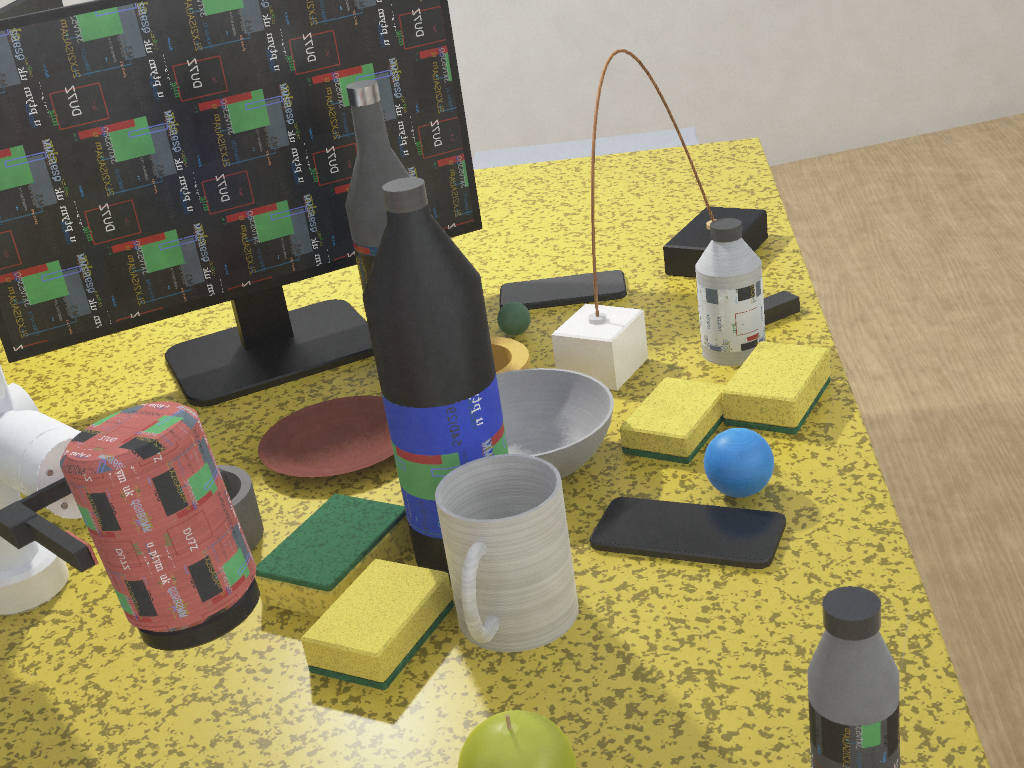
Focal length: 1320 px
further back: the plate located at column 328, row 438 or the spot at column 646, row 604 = the plate located at column 328, row 438
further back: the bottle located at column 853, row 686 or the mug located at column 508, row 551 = the mug
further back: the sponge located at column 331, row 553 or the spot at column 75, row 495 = the sponge located at column 331, row 553
